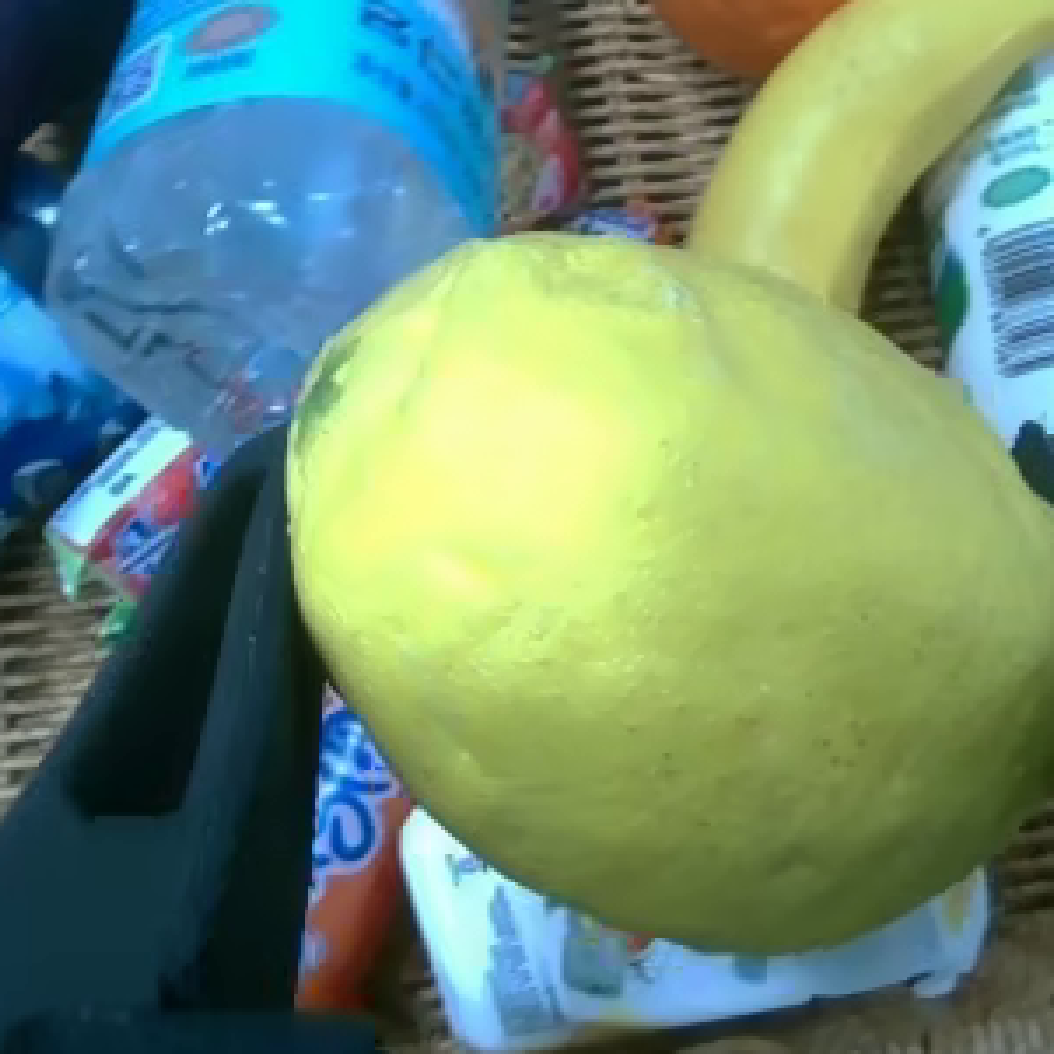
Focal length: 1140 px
(1) How wide is the lemon @ (688, 590), so I know how far to open the claw? (Unit: centimetres) Leave out the unit.
Solution: 5.7
(2) Tell me which of the lemon @ (688, 590) and the banana is more distant from the lens.
Solution: banana
